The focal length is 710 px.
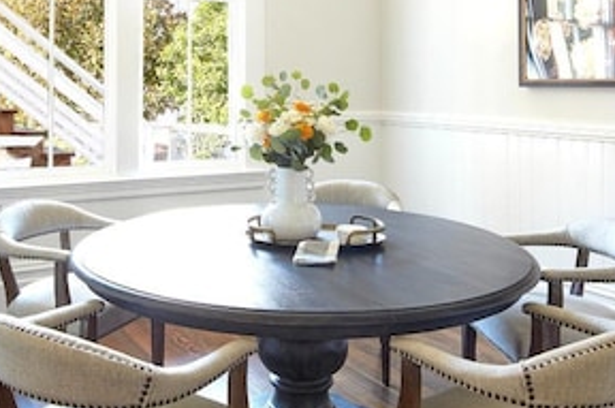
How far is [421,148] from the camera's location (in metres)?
4.75

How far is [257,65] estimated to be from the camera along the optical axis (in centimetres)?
447

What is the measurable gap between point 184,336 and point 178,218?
1.21m

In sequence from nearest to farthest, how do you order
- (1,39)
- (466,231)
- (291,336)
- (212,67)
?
(291,336)
(466,231)
(1,39)
(212,67)

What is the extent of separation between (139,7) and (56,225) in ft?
5.60

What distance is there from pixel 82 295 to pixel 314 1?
279 centimetres

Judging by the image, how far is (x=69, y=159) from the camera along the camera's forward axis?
4.00 meters

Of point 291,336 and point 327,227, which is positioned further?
point 327,227

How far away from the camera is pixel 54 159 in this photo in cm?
395

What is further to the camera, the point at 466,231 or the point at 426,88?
the point at 426,88

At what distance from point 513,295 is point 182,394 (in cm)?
93

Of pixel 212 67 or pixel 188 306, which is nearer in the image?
pixel 188 306

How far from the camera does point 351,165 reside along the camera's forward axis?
4.95 m

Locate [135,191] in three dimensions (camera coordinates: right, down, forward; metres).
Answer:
(-1.01, -0.08, 4.10)

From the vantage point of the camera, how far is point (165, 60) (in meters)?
4.25

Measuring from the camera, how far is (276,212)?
236cm

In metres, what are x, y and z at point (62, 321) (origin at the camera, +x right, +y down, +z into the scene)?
(-0.61, 0.29, 1.78)

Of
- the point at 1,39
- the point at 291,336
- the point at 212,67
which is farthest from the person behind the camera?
the point at 212,67

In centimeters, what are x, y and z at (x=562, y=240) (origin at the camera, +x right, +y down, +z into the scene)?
(96, 13, 284)

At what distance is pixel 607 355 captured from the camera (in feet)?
4.75

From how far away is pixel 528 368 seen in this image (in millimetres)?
1466

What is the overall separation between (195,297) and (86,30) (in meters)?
2.68

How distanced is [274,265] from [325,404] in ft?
2.14
